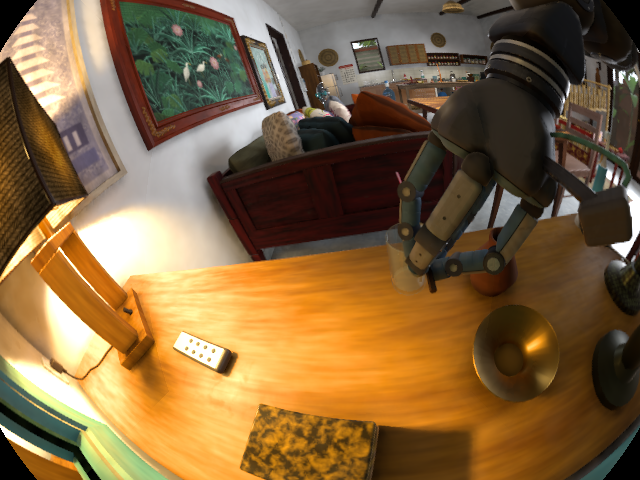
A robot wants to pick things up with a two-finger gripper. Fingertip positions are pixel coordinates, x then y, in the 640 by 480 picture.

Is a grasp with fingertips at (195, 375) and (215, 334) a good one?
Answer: Yes

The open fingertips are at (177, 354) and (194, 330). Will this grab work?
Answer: No

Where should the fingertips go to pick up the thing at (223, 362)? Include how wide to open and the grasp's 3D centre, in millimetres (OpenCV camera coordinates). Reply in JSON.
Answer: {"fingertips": [[193, 367], [210, 337]], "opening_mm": 62, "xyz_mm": [-193, 184, 298]}

